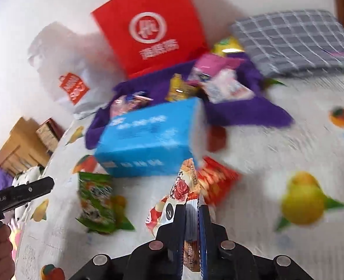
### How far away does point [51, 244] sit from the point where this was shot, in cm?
I'd say 23.3 centimeters.

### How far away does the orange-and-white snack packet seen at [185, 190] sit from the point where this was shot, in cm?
I'd say 12.3 centimeters.

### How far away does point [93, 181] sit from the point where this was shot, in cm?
I'd say 21.6 centimeters.

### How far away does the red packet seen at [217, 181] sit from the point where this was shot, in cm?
I'd say 17.5 centimeters.

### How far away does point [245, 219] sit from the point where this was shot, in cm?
I'd say 15.4 centimeters.

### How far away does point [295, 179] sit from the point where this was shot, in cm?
I'd say 15.8 centimeters.

